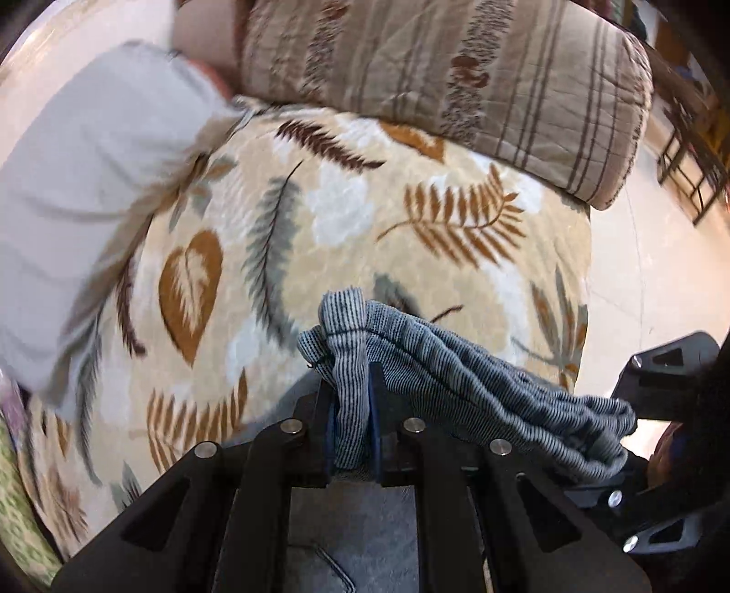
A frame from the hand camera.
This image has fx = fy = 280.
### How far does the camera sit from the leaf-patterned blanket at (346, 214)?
30cm

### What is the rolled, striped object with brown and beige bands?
It is a cushion or bolster.

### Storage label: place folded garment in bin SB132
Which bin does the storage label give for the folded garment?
The label gives bin SB132.

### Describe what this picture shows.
A black gripper holds a blue-grey garment above a surface covered with leaf-print fabric, with cushions around it and a tiled floor beyond.

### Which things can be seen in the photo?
There is a black gripper, a blue-grey garment, leaf-print fabric, a striped cushion, a plain grey pillow and a pale tiled floor.

